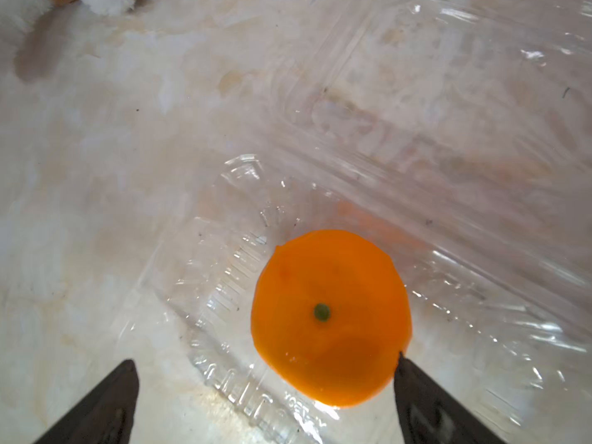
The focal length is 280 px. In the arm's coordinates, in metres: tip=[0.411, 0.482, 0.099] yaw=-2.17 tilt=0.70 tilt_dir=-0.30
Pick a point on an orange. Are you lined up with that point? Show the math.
Orange: pixel (330, 311)
Going straight down, the gripper lands at: (278, 358)
Error right in the image ≈ 0.023 m
Error up in the image ≈ 0.019 m
Image right, in the arm's axes = (cos(yaw), sin(yaw)) = (cos(-2.17), sin(-2.17)) = (-0.564, -0.826)
Image up, in the arm's axes = (-sin(yaw), cos(yaw)) = (0.826, -0.564)
Move = error right × image right + error up × image up = 0.023 × (-0.564, -0.826) + 0.019 × (0.826, -0.564) = (0.003, -0.030) m
Goal = tip + move = (0.411, 0.482) + (0.003, -0.030) = (0.414, 0.452) m
Distance to move = √(0.003² + (-0.030)²) = 0.030 m
Lined up (within 0.02 m)? 0.030 ≥ 0.02, so no
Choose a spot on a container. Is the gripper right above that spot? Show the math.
Container: pixel (460, 129)
Going straight down, the gripper lands at: (278, 358)
Error right in the image ≈ 0.100 m
Error up in the image ≈ 0.114 m
Image right, in the arm's axes = (cos(yaw), sin(yaw)) = (cos(-2.17), sin(-2.17)) = (-0.564, -0.826)
Image up, in the arm's axes = (-sin(yaw), cos(yaw)) = (0.826, -0.564)
Move = error right × image right + error up × image up = 0.100 × (-0.564, -0.826) + 0.114 × (0.826, -0.564) = (0.038, -0.147) m
Goal = tip + move = (0.411, 0.482) + (0.038, -0.147) = (0.449, 0.335) m
Distance to move = √(0.038² + (-0.147)²) = 0.152 m
Lined up (within 0.02 m)? 0.152 ≥ 0.02, so no
